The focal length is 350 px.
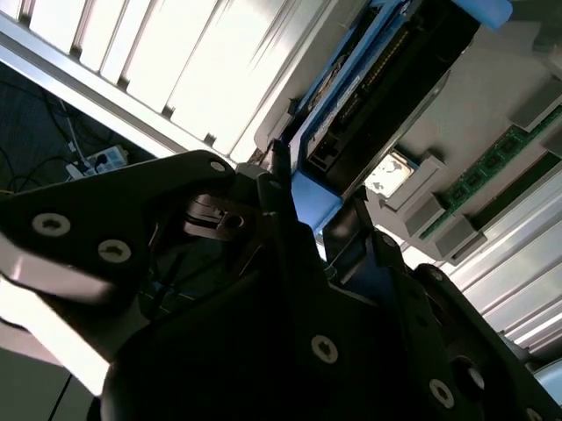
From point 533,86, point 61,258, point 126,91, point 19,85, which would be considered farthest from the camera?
point 19,85

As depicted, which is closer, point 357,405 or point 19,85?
point 357,405

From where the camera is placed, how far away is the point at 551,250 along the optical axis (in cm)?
30.8

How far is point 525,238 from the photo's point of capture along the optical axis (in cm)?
30.5

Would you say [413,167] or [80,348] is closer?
[80,348]

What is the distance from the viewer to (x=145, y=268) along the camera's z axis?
0.224 ft

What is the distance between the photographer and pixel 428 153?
0.858ft

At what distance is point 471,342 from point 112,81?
0.287 m

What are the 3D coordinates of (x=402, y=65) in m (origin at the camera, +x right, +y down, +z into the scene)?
(0.039, -0.046, 0.110)

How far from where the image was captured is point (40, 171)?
4.040 ft

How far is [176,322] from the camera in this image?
65 millimetres

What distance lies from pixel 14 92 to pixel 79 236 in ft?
4.490

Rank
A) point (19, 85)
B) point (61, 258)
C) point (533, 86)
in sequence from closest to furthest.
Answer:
1. point (61, 258)
2. point (533, 86)
3. point (19, 85)

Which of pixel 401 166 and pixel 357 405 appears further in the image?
pixel 401 166

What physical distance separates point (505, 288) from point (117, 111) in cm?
38.8

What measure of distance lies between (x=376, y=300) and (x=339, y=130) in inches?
2.29

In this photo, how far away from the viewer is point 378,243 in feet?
0.383

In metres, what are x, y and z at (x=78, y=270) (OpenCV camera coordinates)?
(-0.035, 0.011, 0.061)

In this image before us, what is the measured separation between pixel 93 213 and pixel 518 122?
27.2 cm

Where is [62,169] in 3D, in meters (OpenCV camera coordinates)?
(-0.770, -0.139, 1.223)

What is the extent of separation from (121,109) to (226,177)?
8.62 inches

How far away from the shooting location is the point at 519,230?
0.301m

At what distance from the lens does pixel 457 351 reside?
10.0 cm
